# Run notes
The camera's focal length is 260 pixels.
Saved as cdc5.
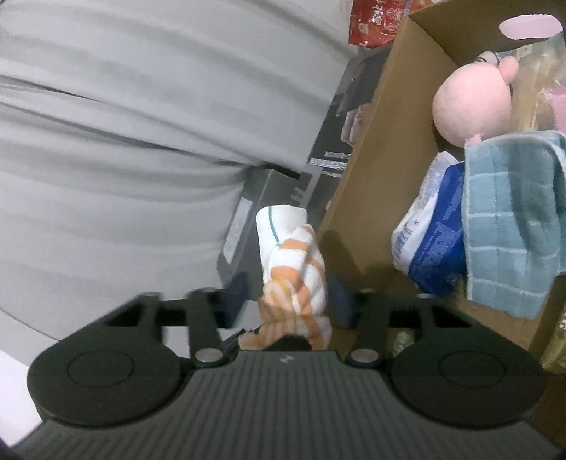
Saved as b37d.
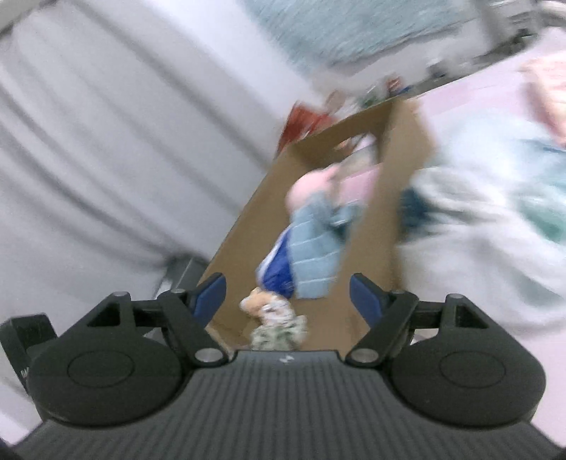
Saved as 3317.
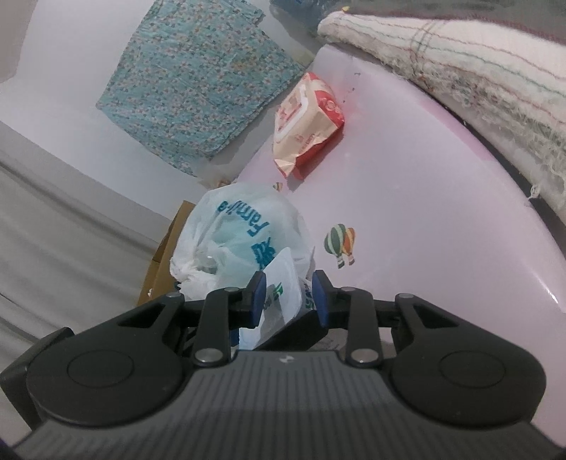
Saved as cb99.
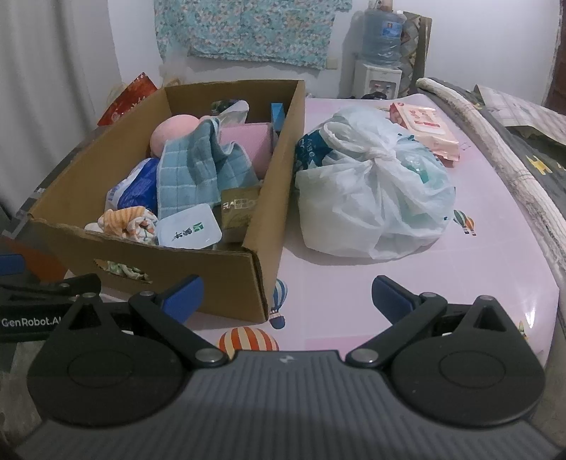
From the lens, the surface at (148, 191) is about 334mm away.
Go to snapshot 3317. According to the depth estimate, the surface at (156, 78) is 1464mm from the camera.
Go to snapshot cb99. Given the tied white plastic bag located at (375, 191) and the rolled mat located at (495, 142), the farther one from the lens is the rolled mat.
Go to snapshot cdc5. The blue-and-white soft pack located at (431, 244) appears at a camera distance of 205mm.
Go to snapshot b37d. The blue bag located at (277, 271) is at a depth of 414mm.
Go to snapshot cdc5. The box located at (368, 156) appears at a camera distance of 262mm.
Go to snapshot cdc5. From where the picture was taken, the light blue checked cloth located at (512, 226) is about 139mm away.
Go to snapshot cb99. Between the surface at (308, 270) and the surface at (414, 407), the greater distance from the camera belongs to the surface at (308, 270).
